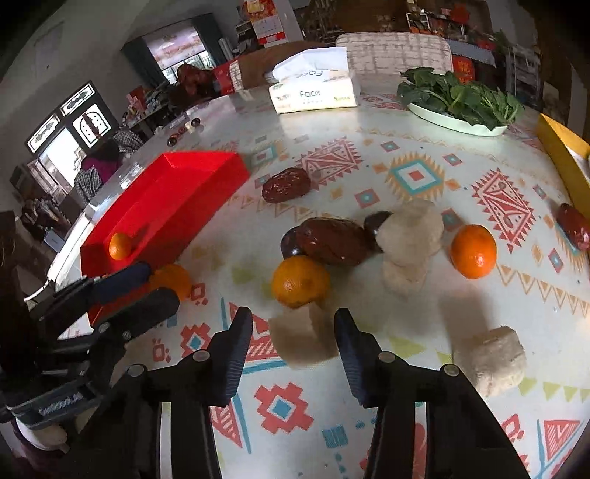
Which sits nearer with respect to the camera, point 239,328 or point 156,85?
point 239,328

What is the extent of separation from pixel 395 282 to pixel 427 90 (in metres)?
0.266

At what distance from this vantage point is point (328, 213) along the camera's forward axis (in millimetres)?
176

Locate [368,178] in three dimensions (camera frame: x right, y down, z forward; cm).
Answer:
(6.9, -6.7, 18.5)

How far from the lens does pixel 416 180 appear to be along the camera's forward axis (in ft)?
0.552

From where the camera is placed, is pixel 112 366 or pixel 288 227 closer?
pixel 112 366

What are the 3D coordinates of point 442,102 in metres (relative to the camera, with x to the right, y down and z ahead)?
(0.195, -0.195, 0.193)

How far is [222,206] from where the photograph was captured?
8.83 inches

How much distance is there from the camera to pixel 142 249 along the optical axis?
17.0 cm

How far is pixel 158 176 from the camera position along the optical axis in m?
0.342

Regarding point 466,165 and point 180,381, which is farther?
point 466,165

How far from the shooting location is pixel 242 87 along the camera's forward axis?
778mm

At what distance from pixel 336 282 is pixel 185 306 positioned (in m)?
0.120

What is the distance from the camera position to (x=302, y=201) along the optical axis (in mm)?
192

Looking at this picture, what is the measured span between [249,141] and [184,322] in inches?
10.56

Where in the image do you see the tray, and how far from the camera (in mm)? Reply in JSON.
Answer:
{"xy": [177, 195], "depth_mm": 274}

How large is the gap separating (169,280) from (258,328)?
0.077 m

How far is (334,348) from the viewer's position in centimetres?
10.4

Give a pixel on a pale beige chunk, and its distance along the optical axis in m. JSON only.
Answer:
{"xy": [302, 337], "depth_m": 0.104}

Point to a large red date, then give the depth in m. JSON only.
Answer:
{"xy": [334, 241], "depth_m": 0.113}
